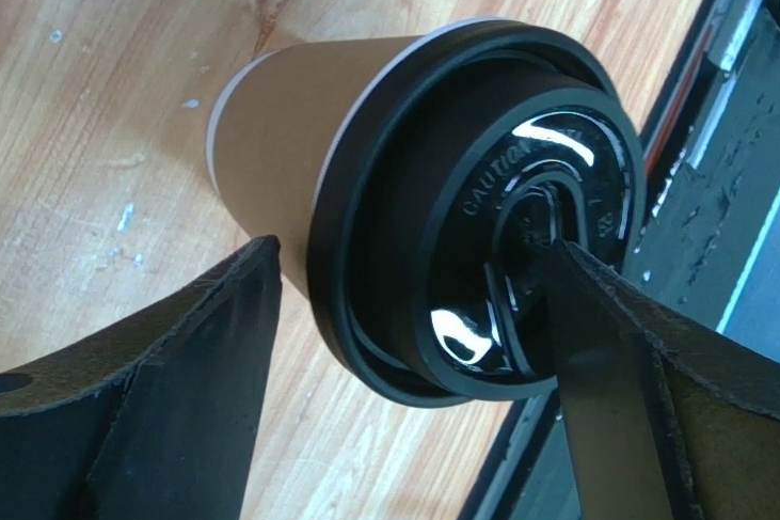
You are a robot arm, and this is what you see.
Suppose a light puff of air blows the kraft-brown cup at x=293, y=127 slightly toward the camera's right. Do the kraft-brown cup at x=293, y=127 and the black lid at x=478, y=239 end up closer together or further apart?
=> Closer together.
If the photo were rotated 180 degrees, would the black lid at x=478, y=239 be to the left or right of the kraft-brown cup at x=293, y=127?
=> Left.
